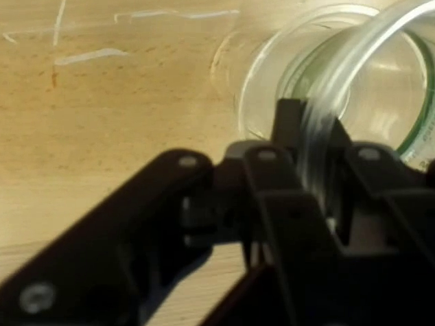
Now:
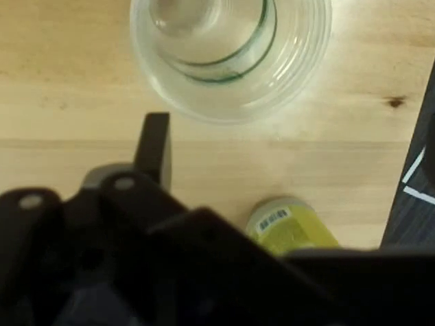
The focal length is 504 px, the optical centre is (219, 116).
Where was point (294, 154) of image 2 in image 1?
hidden
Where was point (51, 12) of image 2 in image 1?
[110, 96]
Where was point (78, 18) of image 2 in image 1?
[138, 100]
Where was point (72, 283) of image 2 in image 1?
on the gripper
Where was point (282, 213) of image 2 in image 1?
hidden
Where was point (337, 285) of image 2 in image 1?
on the gripper
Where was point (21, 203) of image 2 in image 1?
on the gripper
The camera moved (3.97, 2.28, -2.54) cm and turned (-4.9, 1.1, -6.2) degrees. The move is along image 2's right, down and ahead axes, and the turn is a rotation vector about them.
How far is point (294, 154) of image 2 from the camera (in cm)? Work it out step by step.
Same point in image 1: hidden, so can't triangulate
Estimated depth ≈ 42.0 cm
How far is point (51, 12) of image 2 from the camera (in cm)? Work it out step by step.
Same point in image 1: (110, 96)
Lens distortion: small
Corrected for the turn = (110, 96) rotated by (4.9, -1.1, 6.2) degrees = (104, 40)
Shift in x = 104 − 51 = 53 px
Pixels from centre = 104 − 219 = -115 px
Depth = (focal length × move right − pixels from centre × move ahead) / shift = (504 × 3.97 − (-115) × (-2.54)) / 53 = (2000.88 − 292.1) / 53 = 1708.78 / 53 = 32.2 cm
